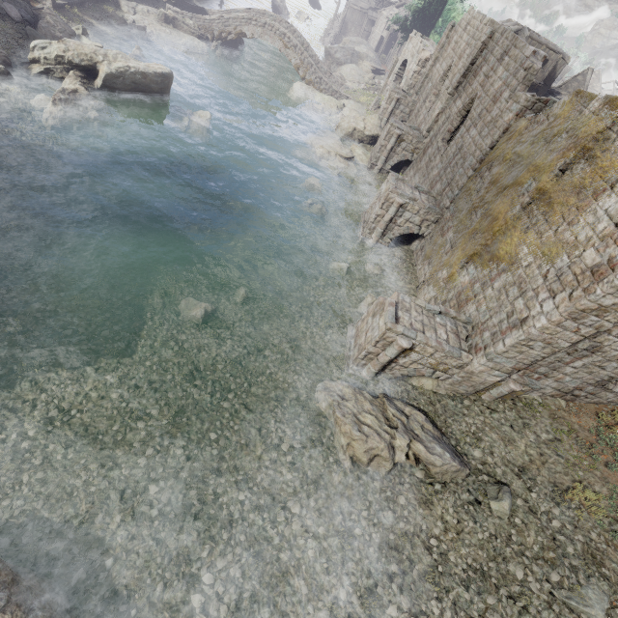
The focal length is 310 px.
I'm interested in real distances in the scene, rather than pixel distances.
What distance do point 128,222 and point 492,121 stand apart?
18474 millimetres

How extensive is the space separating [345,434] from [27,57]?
81.1 ft

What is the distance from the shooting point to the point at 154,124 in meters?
21.2

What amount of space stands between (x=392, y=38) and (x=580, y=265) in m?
77.8

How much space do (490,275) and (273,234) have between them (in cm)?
1105

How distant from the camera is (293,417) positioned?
414 inches

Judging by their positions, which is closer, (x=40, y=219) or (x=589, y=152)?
(x=589, y=152)

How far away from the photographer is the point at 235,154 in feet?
73.6

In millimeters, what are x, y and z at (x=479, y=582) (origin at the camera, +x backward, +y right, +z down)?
(-8188, 4516, 7254)

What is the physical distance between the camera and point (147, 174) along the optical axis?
17.7 m

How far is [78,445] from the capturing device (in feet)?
27.4

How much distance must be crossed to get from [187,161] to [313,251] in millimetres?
10408

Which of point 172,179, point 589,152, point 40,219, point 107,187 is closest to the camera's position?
point 589,152

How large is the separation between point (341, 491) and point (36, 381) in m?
9.51

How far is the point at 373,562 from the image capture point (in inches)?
323

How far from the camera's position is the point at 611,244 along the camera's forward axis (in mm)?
7711

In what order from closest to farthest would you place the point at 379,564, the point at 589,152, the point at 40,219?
1. the point at 379,564
2. the point at 589,152
3. the point at 40,219

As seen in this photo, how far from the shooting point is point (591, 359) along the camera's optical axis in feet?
32.3

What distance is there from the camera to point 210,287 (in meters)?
13.7

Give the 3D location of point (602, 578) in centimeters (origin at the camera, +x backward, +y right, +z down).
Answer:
(-836, 793, 730)

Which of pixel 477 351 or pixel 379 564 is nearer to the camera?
pixel 379 564

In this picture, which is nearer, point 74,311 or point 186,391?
point 186,391

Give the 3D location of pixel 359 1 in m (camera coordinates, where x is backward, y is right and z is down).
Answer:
(-72.88, 11.96, -72.53)
